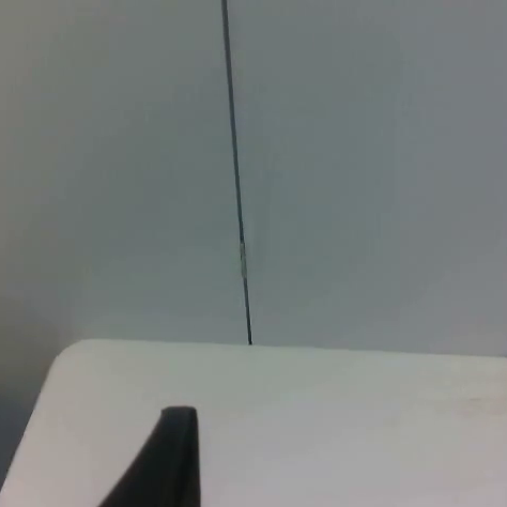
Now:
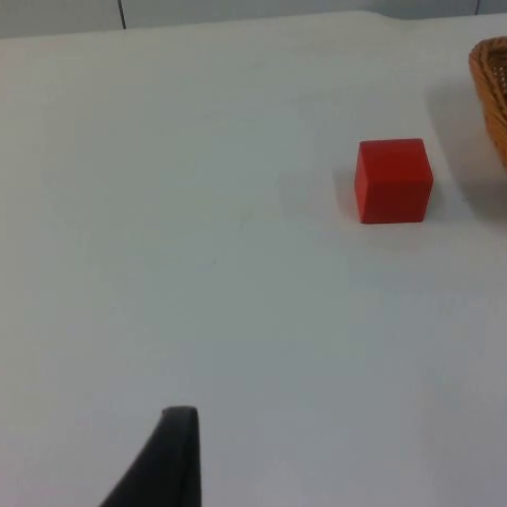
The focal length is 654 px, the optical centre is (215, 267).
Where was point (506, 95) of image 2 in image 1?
out of view
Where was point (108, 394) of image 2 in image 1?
out of view
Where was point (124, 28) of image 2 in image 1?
[250, 344]
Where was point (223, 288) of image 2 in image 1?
out of view
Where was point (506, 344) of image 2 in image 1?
out of view
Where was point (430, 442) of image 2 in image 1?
out of view
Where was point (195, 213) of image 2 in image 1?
out of view
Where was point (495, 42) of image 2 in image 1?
out of view
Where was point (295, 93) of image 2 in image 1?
[432, 475]
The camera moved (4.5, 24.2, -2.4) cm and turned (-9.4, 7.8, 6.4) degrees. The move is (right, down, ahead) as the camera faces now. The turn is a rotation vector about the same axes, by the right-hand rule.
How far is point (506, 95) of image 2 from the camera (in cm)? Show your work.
Same point in image 1: out of view, so can't triangulate
Depth by eye ≈ 61.3 cm
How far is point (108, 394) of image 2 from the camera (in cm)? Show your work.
Same point in image 1: out of view, so can't triangulate
Depth by eye ≈ 44.9 cm
